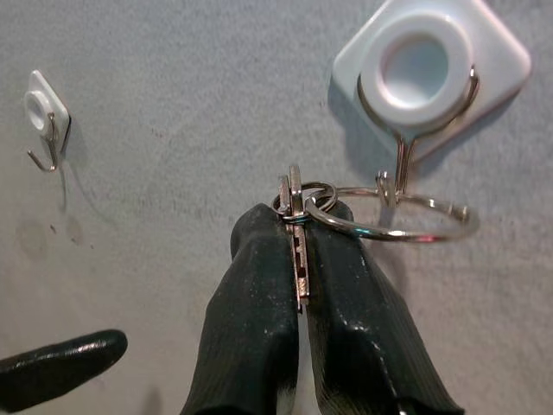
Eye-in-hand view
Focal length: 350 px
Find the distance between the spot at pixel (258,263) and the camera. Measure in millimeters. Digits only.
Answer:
69
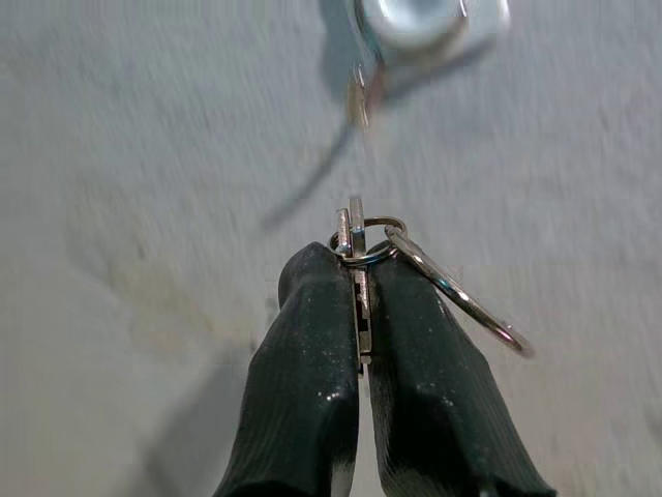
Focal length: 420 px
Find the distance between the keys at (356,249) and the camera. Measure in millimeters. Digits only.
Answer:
94
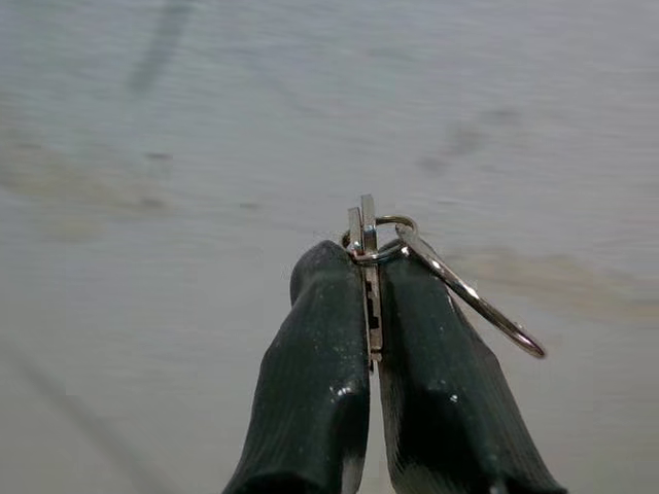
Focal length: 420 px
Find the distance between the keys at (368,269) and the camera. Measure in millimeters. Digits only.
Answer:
90
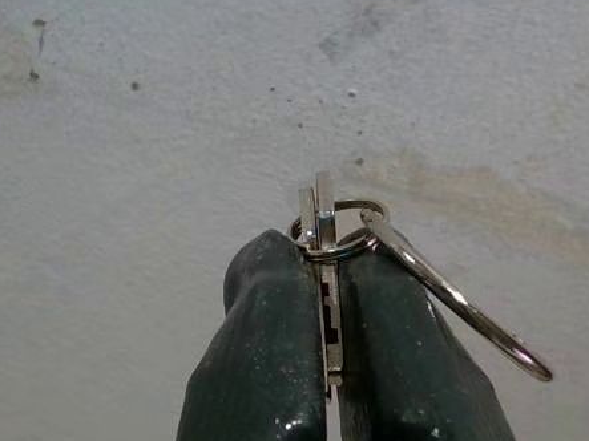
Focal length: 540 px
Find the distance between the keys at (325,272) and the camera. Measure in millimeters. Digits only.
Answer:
87
